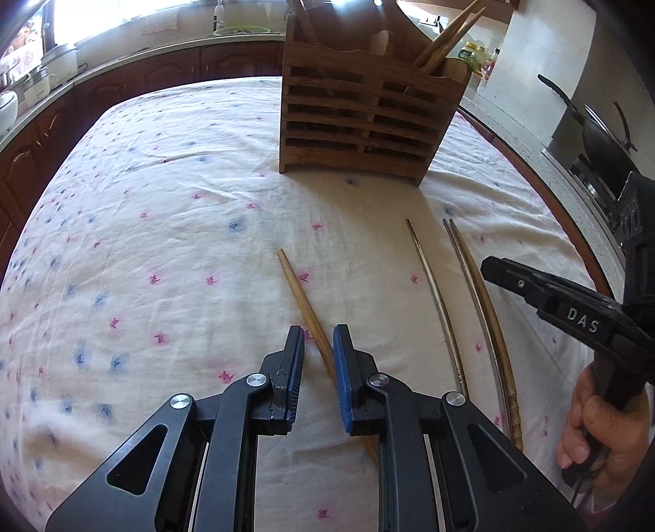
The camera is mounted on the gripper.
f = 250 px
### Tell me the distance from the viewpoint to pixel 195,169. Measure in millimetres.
199 millimetres

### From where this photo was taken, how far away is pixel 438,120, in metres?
0.171 metres

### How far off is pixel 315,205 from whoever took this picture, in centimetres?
19.1 centimetres

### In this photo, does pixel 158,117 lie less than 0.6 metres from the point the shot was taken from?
Yes

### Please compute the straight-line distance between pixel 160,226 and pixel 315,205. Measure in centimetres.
12.0 centimetres

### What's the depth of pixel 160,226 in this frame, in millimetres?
158 millimetres

